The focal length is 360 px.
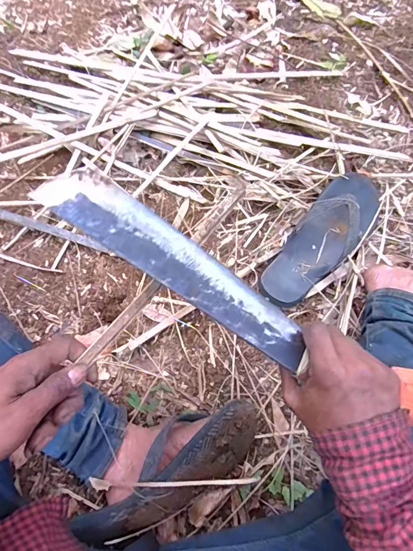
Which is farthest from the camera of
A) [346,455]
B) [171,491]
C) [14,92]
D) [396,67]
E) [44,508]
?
[396,67]

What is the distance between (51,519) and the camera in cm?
37.4

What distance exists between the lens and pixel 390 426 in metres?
0.278

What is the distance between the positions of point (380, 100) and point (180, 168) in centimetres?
48.5

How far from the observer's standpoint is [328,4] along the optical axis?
0.962 meters

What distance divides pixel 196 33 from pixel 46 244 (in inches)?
26.95

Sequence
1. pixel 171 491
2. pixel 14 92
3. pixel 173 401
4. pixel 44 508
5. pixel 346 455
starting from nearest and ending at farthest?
pixel 346 455, pixel 44 508, pixel 171 491, pixel 173 401, pixel 14 92

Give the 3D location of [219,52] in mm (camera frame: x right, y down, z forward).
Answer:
(33, -561, 916)

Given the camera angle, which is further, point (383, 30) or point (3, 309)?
point (383, 30)

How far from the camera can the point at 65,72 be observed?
801 mm

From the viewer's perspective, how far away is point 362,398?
0.277 meters

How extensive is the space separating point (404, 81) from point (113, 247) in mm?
879

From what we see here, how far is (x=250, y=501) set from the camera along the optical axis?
500mm

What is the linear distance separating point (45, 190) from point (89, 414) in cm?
33.4

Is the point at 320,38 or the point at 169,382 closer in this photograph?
the point at 169,382

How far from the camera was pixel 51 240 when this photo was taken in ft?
2.152

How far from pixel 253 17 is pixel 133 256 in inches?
38.55

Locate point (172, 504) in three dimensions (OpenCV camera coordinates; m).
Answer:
(-0.042, 0.287, 0.457)

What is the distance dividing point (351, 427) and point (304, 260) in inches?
15.11

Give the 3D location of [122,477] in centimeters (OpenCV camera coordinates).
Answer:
(-10.7, 25.7, 46.5)

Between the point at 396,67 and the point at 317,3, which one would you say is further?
the point at 317,3

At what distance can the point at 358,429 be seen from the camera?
0.277 m

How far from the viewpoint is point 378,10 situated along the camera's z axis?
95.7 centimetres
